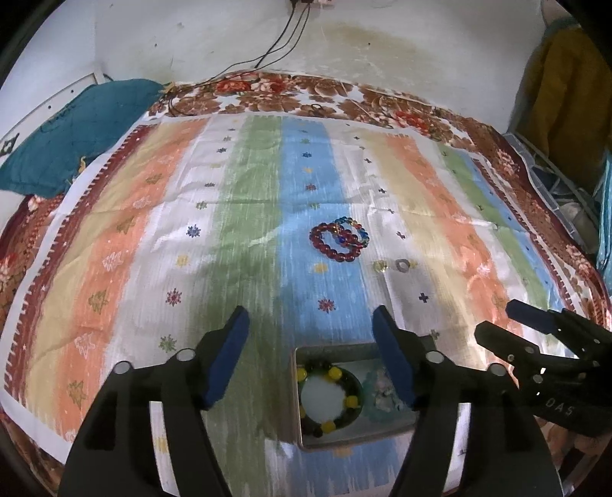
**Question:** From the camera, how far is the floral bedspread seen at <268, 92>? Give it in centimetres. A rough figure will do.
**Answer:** Somewhere near 71cm.

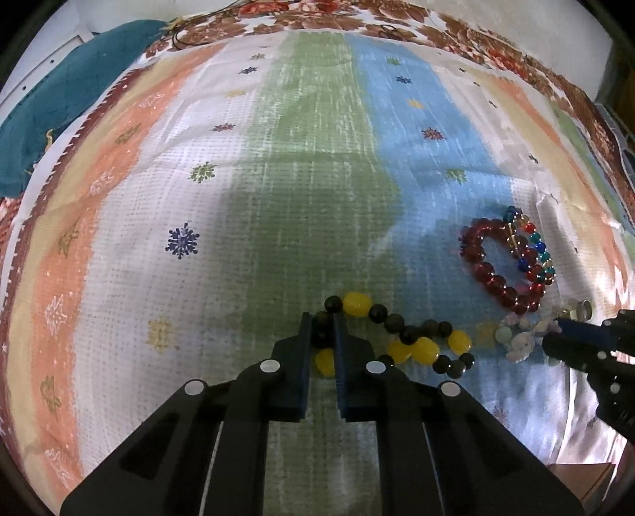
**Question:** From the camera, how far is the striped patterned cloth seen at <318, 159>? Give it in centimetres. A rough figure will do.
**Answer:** Somewhere near 16cm.

